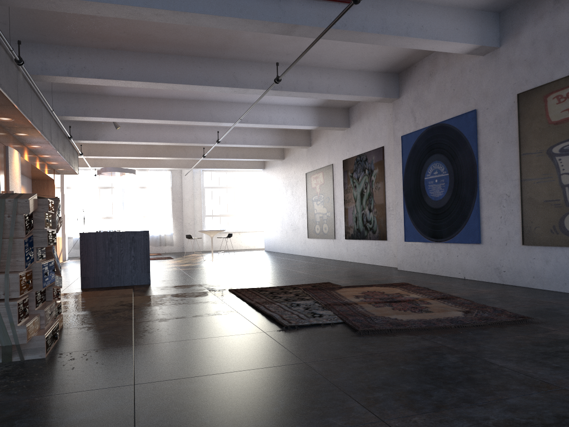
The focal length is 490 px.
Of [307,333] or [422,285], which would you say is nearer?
[307,333]

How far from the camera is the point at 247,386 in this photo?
9.49 ft

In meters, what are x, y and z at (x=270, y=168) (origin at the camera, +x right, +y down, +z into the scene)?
(-1.43, -2.28, 20.05)

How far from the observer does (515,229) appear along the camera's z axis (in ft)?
23.0

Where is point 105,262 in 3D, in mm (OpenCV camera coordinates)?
(-3488, 660, 8575)

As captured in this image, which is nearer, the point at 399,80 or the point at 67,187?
the point at 399,80

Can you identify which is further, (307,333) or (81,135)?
(81,135)

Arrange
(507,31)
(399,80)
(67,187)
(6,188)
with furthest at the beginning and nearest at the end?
1. (67,187)
2. (399,80)
3. (6,188)
4. (507,31)

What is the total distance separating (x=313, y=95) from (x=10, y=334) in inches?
285

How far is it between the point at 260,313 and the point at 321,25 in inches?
145

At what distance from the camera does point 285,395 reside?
8.89 feet

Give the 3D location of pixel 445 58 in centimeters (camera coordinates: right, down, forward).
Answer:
(240, -285, 845)

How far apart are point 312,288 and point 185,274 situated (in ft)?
13.7

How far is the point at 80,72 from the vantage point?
7973 mm

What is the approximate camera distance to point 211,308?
5.85 metres

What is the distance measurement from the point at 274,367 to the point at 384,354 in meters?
0.80

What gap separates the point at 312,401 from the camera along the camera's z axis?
2.60 metres

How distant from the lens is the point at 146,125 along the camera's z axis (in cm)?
1385

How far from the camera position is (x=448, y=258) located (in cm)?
851

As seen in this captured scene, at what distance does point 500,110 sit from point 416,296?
3.15 metres

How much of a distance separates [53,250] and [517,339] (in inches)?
166

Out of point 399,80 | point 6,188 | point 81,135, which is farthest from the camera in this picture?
point 81,135

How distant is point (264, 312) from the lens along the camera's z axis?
210 inches
